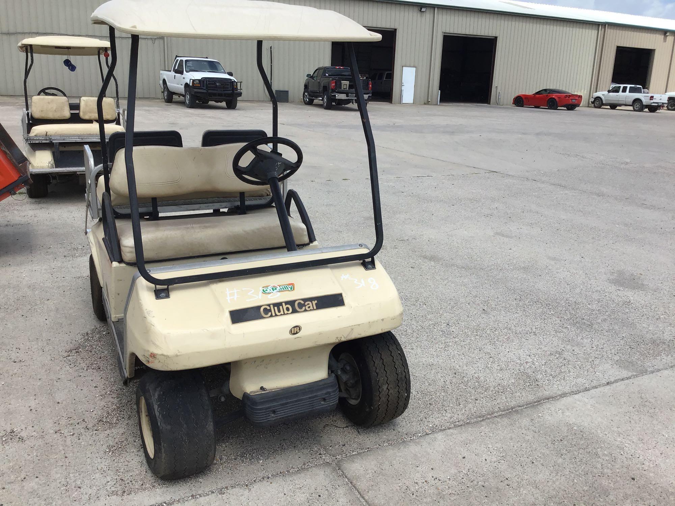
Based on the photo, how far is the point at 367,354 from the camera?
2.86 m

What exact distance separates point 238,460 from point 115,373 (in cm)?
115

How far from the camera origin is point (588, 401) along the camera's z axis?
338cm

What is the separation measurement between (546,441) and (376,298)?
1.17 meters

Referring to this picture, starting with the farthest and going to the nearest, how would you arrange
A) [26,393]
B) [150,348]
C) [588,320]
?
[588,320]
[26,393]
[150,348]

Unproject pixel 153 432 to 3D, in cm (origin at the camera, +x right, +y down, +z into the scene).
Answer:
(-77, 75, 247)

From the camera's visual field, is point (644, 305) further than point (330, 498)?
Yes

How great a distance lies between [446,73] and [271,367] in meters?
40.4

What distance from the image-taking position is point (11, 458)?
2.69m

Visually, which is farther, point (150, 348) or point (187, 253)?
point (187, 253)

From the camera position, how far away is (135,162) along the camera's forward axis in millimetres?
3424

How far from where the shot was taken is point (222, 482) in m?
2.59

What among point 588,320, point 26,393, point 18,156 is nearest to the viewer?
point 26,393

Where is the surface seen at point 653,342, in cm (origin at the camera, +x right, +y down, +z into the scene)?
(222, 63, 415)

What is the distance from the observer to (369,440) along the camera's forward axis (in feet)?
9.66

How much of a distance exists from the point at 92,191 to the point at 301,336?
251cm

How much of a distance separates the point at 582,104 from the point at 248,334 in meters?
35.6

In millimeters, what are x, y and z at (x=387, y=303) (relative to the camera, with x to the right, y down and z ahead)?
(233, 234, 2760)

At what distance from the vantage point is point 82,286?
15.9 ft

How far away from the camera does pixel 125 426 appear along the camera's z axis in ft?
9.75

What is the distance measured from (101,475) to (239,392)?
697mm

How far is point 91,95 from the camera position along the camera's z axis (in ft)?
80.2

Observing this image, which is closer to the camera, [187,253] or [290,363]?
[290,363]
